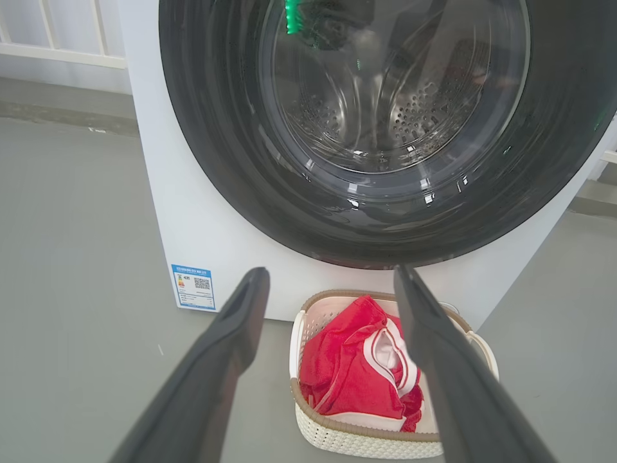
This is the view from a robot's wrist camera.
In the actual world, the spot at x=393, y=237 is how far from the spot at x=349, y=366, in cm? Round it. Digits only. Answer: 22
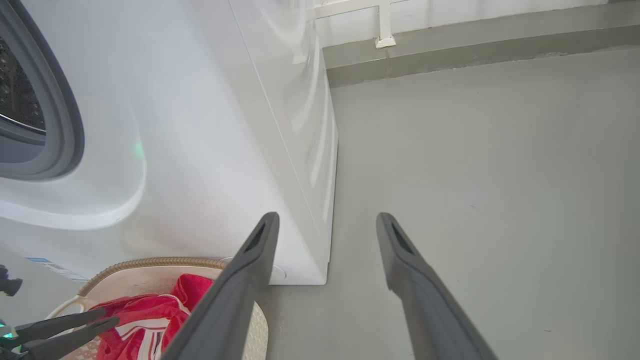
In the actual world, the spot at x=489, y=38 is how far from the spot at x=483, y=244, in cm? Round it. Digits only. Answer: 83
